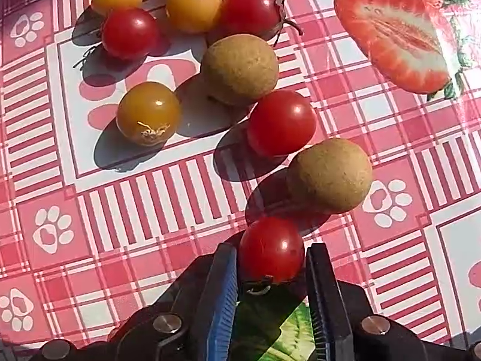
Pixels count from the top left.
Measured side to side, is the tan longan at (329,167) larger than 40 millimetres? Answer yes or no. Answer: no
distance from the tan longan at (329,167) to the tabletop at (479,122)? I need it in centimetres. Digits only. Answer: 8
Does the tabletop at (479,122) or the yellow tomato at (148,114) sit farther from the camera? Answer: tabletop
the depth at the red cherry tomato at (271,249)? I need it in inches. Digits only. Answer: 5
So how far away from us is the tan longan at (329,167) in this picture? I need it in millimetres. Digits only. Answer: 116
